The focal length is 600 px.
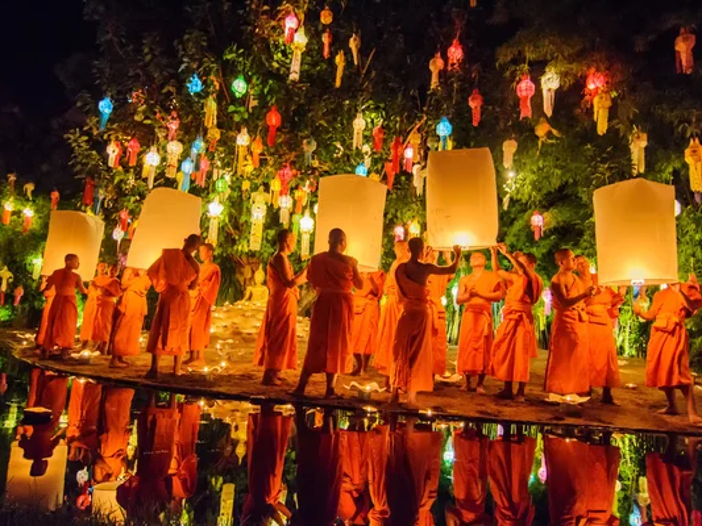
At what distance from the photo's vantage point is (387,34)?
40.1 ft

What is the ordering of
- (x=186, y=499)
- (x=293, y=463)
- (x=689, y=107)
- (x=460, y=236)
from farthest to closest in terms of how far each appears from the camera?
(x=689, y=107)
(x=460, y=236)
(x=293, y=463)
(x=186, y=499)

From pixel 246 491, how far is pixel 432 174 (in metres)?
3.51

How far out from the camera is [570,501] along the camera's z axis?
303 cm

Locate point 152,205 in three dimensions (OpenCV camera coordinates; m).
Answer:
(-2.44, -0.70, 7.45)

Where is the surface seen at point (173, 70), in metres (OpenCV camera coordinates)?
(-3.58, -3.89, 12.22)

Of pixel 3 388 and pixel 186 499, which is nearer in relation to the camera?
pixel 186 499

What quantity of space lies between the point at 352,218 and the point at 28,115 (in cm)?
2011

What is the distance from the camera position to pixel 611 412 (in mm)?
5773

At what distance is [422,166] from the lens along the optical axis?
442 inches

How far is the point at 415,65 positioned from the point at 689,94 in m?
5.72

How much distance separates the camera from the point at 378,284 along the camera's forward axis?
8.28m

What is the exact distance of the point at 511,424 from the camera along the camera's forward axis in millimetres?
5075

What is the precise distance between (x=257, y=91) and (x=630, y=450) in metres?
9.30

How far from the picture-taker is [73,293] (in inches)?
342

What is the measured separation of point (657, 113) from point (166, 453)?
794cm

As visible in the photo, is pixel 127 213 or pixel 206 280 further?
pixel 127 213

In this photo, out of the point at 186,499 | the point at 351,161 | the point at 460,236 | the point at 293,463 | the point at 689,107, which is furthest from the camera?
the point at 351,161

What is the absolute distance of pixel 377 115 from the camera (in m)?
11.9

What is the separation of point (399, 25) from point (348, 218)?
7.72 metres

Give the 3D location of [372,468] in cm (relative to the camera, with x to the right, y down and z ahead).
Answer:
(12, 117, 344)

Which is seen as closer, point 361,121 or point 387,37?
point 361,121

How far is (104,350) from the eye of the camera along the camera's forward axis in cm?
990
